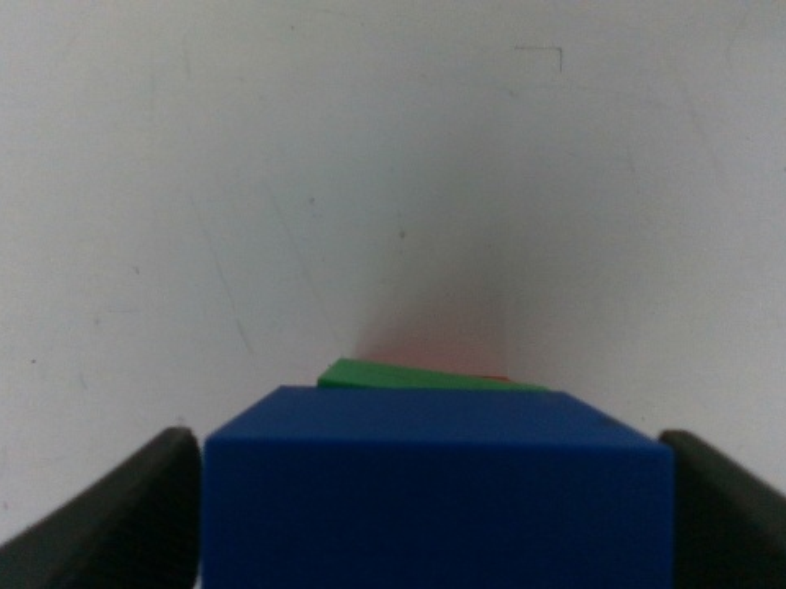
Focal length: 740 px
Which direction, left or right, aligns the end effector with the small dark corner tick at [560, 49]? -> I'd say right.
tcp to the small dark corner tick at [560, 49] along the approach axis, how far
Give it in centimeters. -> 15.3cm in the pointing direction.
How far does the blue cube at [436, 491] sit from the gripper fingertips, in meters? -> The fingertips are 0.017m from the blue cube at [436, 491].
